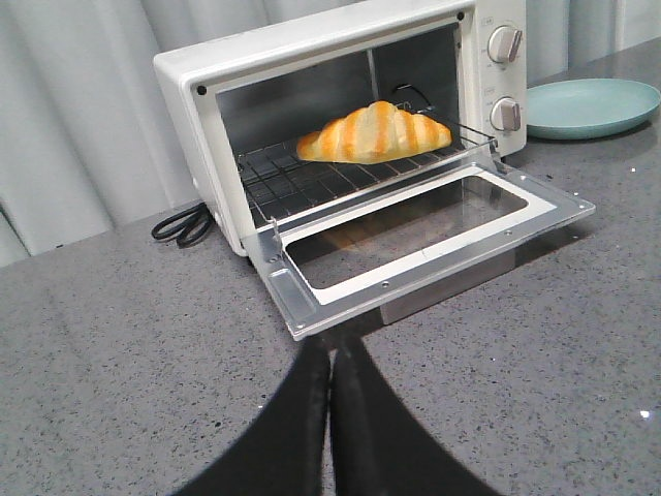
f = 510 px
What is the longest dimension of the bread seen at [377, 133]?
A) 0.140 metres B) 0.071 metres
A)
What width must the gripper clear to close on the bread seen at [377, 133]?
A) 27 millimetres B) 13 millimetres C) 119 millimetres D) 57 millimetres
D)
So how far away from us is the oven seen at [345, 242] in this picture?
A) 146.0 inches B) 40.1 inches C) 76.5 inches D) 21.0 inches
D)
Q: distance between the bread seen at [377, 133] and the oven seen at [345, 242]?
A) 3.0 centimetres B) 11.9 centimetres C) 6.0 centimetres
B)
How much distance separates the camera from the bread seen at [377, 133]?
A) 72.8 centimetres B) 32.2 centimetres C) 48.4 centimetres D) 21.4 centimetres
C)
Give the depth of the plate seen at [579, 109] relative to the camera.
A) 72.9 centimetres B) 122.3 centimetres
A)
